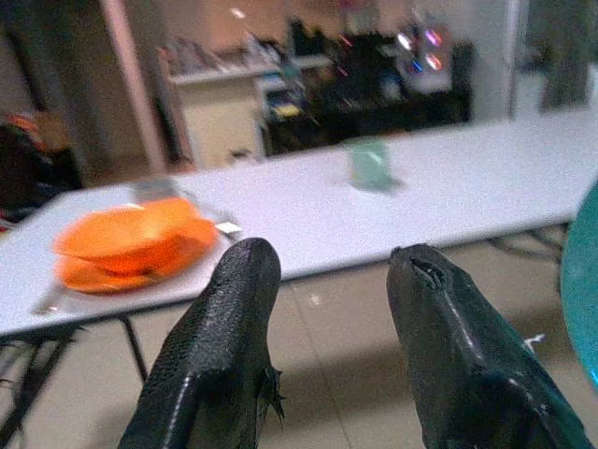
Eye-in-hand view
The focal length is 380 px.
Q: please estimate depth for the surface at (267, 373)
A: Roughly 7.4 centimetres
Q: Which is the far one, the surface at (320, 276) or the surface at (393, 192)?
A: The surface at (393, 192)
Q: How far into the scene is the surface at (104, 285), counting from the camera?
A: Roughly 44.3 centimetres
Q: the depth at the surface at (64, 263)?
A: Roughly 50.0 centimetres
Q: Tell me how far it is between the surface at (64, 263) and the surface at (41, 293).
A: Roughly 4.5 centimetres
